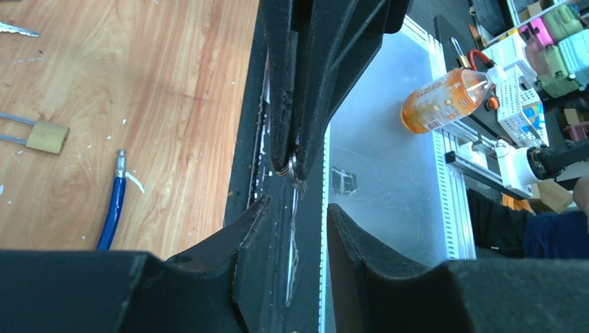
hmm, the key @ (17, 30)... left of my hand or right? left
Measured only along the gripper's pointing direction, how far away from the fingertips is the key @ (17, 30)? 221 mm
